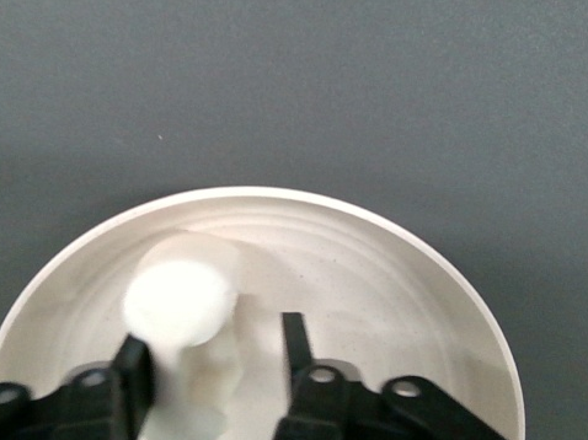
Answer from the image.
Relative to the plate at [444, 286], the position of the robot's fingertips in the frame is lower.
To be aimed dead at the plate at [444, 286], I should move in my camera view up.
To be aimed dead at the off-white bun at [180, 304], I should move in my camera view up.
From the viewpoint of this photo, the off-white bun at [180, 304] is 138 mm away.
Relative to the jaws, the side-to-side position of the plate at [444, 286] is 78 mm right.
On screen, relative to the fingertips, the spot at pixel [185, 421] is lower.
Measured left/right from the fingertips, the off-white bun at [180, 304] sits 10 mm left.
